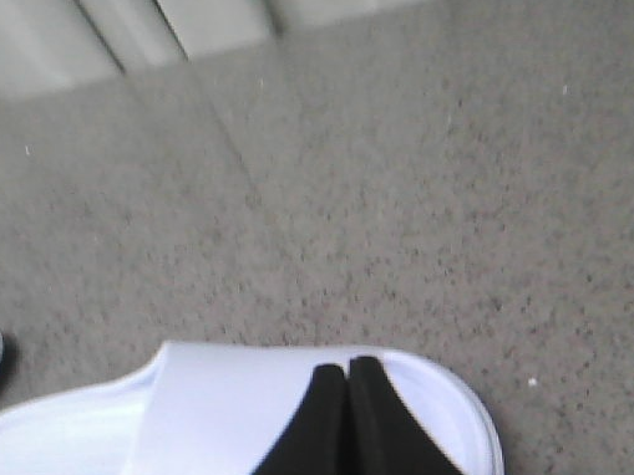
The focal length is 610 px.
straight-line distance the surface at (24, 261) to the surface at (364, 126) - 237 mm
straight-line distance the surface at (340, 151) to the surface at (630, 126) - 169 mm
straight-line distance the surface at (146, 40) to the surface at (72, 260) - 324 mm
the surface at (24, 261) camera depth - 407 mm
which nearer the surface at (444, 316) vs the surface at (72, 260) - the surface at (444, 316)
